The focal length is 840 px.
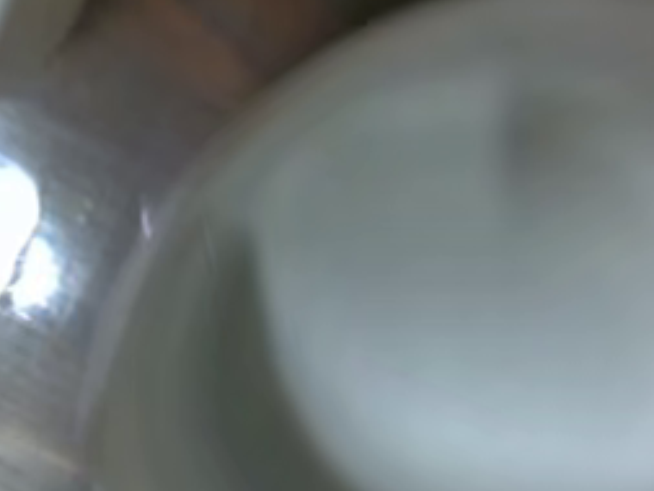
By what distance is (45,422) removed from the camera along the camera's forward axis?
0.169 m

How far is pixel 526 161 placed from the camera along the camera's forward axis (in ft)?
0.547

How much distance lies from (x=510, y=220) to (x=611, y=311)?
29mm

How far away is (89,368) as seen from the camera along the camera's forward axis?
0.167 metres

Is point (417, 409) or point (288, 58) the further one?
point (417, 409)

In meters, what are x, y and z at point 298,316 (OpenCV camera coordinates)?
(-0.006, 0.014, 0.168)

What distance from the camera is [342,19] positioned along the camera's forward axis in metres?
0.156

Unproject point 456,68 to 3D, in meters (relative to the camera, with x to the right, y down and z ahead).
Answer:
(0.022, -0.031, 0.160)

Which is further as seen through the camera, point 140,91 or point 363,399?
point 363,399

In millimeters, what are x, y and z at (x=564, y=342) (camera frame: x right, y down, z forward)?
(47, 20, 178)

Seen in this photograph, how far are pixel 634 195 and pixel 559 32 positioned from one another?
0.117 feet

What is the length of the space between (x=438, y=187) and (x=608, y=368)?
53mm

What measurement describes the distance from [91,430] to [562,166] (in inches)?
4.21

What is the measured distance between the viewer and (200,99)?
0.157 metres

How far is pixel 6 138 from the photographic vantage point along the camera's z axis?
0.153 meters

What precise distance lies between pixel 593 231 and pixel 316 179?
55 mm

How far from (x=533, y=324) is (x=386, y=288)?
0.031m

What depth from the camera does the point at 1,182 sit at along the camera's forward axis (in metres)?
0.155

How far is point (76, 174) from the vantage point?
0.157 meters

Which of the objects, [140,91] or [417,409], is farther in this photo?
[417,409]

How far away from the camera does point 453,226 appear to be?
168 mm
